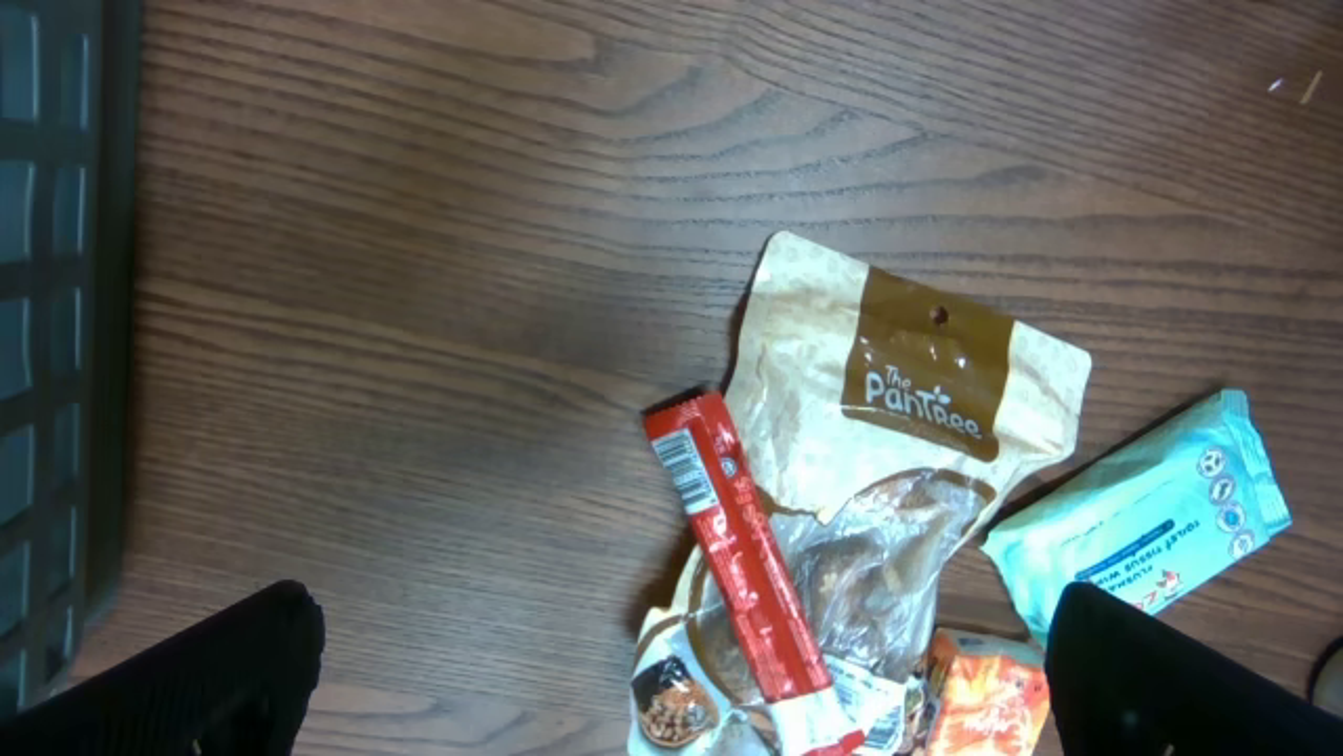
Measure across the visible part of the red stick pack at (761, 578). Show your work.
Physical span ≈ 2.7 cm
Edge pixels: (723, 595), (785, 569)
Span in pixels = √((785 − 723)² + (595 − 569)²) = 67 px
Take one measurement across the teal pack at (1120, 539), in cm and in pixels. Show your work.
Physical span ≈ 12.6 cm
Edge pixels: (1014, 601), (1265, 457)
Span in pixels = √((1265 − 1014)² + (601 − 457)²) = 289 px
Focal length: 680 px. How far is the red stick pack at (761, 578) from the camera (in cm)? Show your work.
Distance = focal length × physical span / span in pixels = 680 × 2.7 / 67 = 27.4 cm
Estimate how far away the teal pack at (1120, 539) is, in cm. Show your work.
Distance = focal length × physical span / span in pixels = 680 × 12.6 / 289 = 29.6 cm
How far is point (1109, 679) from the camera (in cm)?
7.7
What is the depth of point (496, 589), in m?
0.291
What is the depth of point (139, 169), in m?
0.237
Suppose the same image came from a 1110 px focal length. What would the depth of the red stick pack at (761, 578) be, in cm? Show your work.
Distance = focal length × physical span / span in pixels = 1110 × 2.7 / 67 = 44.7 cm
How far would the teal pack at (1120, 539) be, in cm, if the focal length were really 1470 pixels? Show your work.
Distance = focal length × physical span / span in pixels = 1470 × 12.6 / 289 = 64.1 cm
